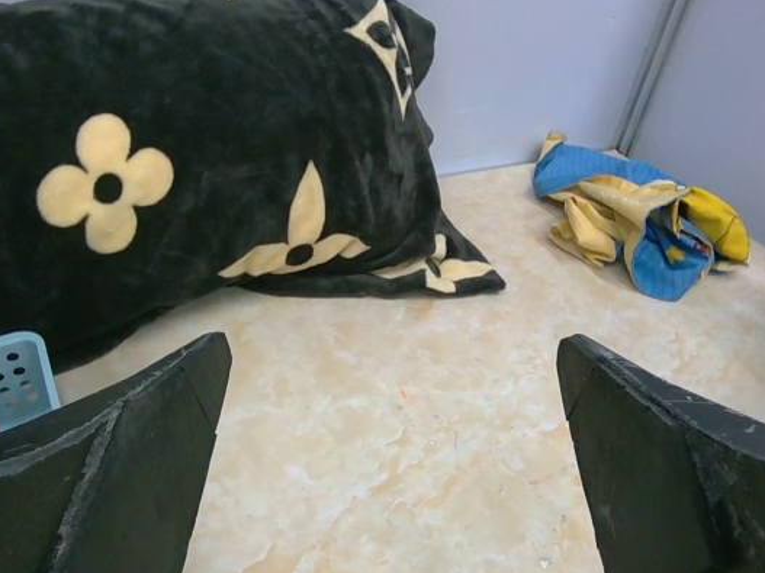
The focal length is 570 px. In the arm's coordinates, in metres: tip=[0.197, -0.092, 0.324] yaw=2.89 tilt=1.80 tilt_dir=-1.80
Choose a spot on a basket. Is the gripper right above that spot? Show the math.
Basket: at (3, 370)
Spot straight below the gripper: below the picture
Error right in the picture ≈ -0.288 m
Error up in the picture ≈ 0.192 m
Picture right, in the arm's axes = (cos(yaw), sin(yaw)) = (cos(2.89), sin(2.89)) = (-0.969, 0.249)
Picture up, in the arm's axes = (-sin(yaw), cos(yaw)) = (-0.249, -0.969)
Move = error right × picture right + error up × picture up = -0.288 × (-0.969, 0.249) + 0.192 × (-0.249, -0.969) = (0.231, -0.258) m
Goal = tip + move = (0.197, -0.092) + (0.231, -0.258) = (0.428, -0.350) m
Distance to move = √(0.231² + (-0.258)²) = 0.346 m
Lined up (within 0.02 m)? 0.346 ≥ 0.02, so no
